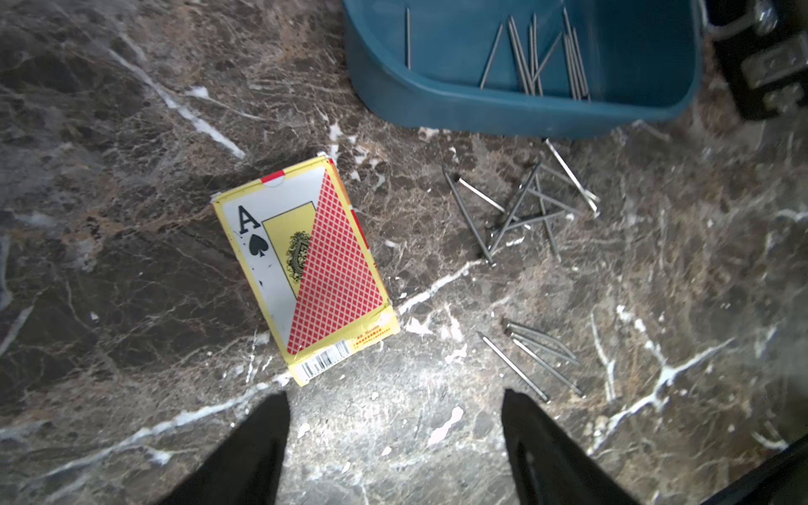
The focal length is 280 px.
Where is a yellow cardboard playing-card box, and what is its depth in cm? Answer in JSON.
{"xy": [287, 218], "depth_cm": 15.6}
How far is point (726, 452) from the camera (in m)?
0.27
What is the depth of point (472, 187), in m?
0.21
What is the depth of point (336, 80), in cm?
18.9
